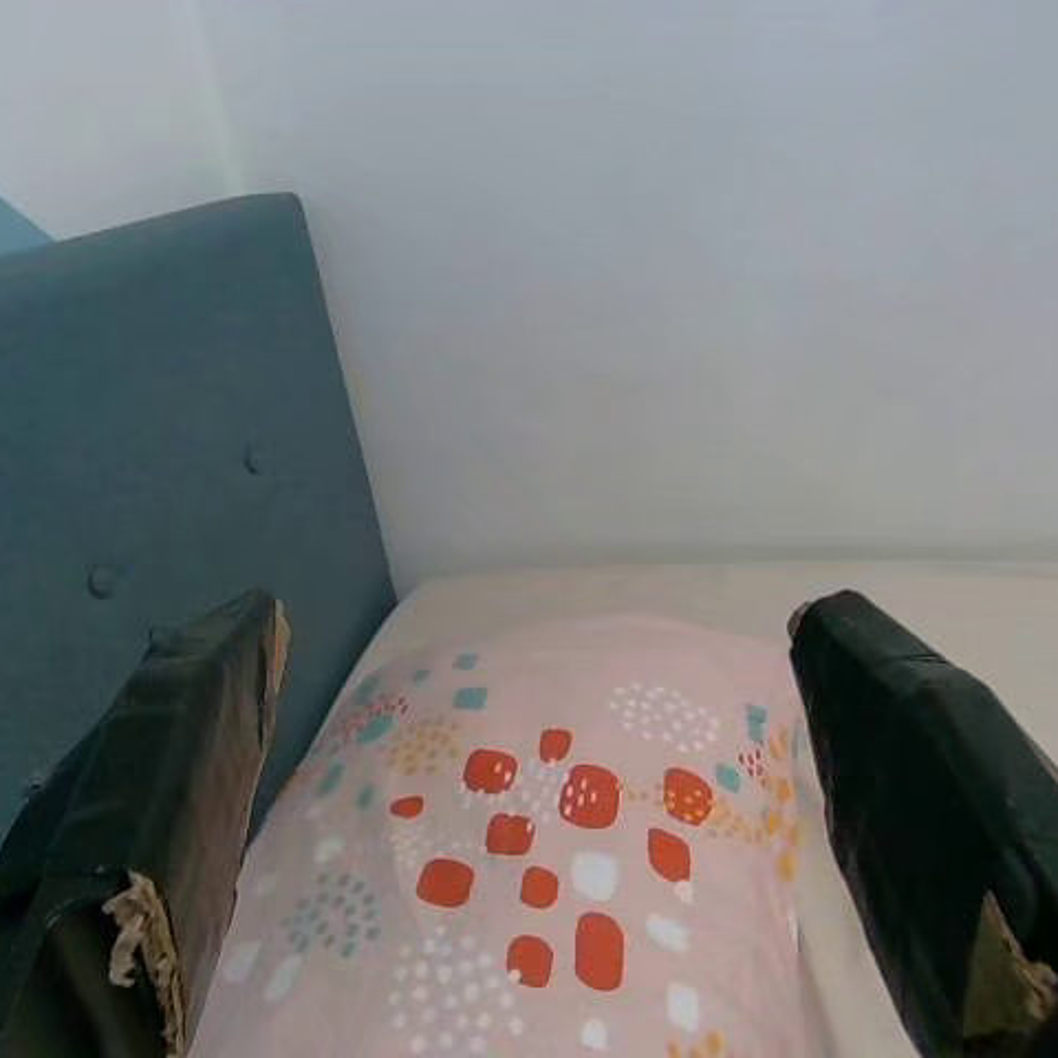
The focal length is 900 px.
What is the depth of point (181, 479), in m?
0.68
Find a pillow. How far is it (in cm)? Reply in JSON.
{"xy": [527, 843], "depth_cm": 45.9}
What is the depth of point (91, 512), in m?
0.58
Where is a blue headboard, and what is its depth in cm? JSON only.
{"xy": [62, 446], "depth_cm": 56.0}
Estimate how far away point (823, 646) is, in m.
0.10
